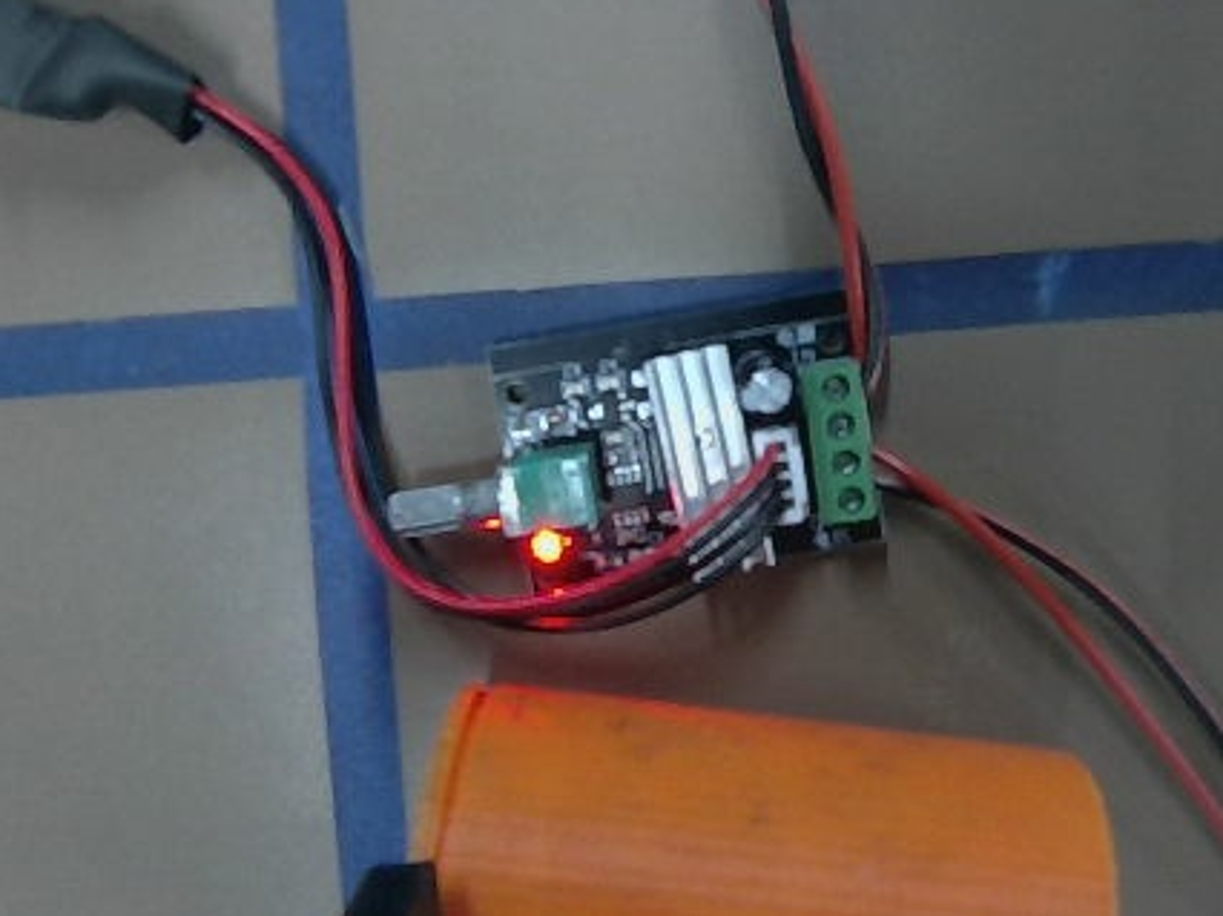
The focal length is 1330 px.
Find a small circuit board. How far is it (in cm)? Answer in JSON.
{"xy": [638, 420], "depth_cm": 18.3}
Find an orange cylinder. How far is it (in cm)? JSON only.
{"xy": [701, 900], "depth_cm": 14.9}
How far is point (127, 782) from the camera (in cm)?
19.1
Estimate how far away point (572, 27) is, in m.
0.186
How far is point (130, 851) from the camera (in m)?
0.191
